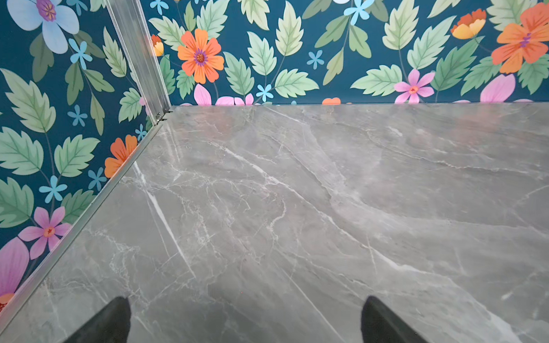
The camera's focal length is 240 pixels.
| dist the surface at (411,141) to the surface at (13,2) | 19.7 inches |
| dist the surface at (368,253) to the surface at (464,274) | 2.8 inches |
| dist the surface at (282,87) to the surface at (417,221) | 12.5 inches |
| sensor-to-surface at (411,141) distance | 13.5 inches |
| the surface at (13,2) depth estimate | 8.9 inches |
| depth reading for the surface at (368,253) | 8.7 inches |
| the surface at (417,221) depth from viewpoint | 9.7 inches |
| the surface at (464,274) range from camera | 8.1 inches |
